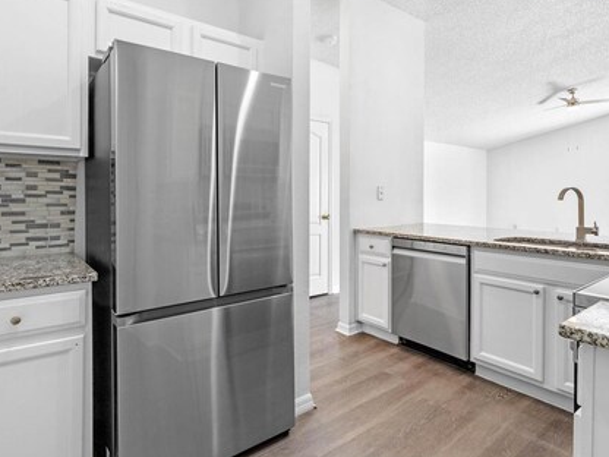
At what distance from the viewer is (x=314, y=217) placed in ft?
14.2

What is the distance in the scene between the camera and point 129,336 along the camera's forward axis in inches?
57.8

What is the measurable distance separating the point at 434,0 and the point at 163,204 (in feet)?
10.5

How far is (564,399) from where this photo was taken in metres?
2.26

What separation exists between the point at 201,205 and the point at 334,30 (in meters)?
2.97

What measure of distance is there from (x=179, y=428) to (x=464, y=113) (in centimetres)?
587

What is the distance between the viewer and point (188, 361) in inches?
63.4

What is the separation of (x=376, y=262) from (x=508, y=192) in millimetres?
7195

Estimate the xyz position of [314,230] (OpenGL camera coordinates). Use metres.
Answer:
(0.10, -0.01, -4.38)

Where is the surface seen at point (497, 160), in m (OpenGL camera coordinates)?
(4.48, 1.62, -9.11)

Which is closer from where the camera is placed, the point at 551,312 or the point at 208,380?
the point at 208,380

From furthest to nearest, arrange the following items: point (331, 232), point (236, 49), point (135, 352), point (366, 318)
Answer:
point (331, 232) → point (366, 318) → point (236, 49) → point (135, 352)

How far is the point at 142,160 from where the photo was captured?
56.8 inches

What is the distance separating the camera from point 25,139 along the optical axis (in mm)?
1577

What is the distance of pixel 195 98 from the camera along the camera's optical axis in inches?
60.6

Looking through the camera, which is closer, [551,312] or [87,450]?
[87,450]

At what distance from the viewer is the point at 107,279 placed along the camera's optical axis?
1.51m

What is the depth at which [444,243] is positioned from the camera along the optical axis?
2.72 meters

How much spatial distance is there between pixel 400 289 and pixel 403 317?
0.69ft

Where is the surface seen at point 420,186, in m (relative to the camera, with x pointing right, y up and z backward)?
(1.16, 0.43, -3.90)

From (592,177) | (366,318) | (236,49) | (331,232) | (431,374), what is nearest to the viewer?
(236,49)

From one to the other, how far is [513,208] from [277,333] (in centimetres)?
868
